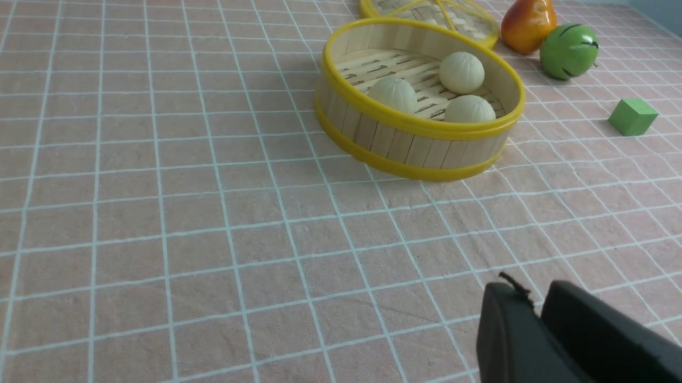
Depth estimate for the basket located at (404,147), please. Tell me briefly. The camera is separated from the basket located at (404,147) by 46.7 centimetres.
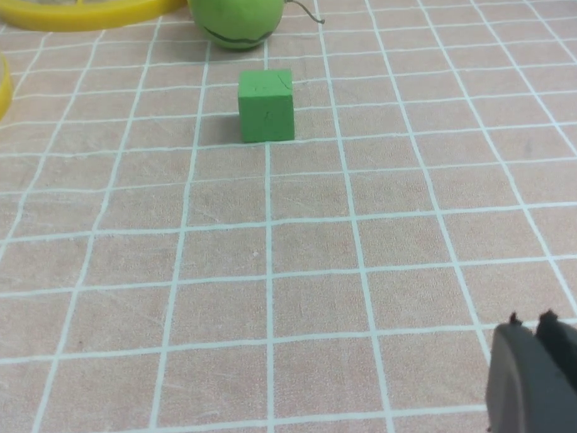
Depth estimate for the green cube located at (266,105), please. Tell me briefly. The camera is separated from the green cube located at (266,105) by 37.1 centimetres.
